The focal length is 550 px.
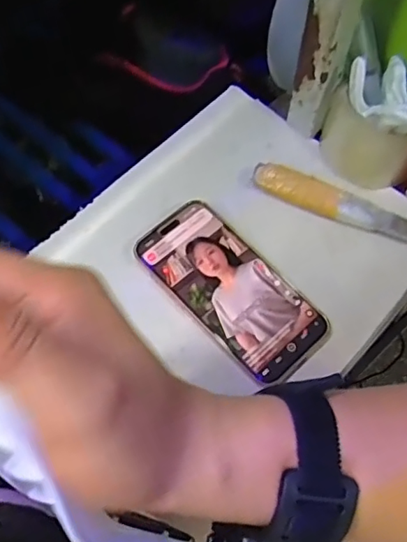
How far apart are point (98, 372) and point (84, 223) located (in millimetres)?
344

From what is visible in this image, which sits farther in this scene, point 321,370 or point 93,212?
point 93,212

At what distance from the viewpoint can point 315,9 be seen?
16.53 inches

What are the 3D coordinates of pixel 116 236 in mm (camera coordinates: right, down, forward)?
(-76, -30, 491)

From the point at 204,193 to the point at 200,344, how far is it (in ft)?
0.510

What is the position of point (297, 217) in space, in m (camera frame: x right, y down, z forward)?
(0.085, -0.048, 0.488)

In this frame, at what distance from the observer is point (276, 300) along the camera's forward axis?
44.6cm

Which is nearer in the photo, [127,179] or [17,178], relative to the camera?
[127,179]

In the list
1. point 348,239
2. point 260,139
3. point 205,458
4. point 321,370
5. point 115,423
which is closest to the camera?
point 115,423

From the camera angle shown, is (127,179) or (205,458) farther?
(127,179)

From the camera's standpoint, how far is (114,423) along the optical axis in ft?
0.544

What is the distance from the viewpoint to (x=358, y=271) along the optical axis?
1.558ft

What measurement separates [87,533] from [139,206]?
0.334m

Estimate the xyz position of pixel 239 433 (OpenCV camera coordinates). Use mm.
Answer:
(14, 62, 207)

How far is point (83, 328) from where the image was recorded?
0.627 ft

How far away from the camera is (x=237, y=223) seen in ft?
1.649

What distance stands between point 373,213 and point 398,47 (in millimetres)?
181

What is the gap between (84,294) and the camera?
0.657ft

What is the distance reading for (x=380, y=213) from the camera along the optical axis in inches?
18.86

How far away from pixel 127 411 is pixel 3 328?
0.045 meters

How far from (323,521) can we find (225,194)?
0.346 m

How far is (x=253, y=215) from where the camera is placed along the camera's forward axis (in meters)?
0.498

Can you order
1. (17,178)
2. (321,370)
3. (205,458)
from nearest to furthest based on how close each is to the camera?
(205,458) < (321,370) < (17,178)
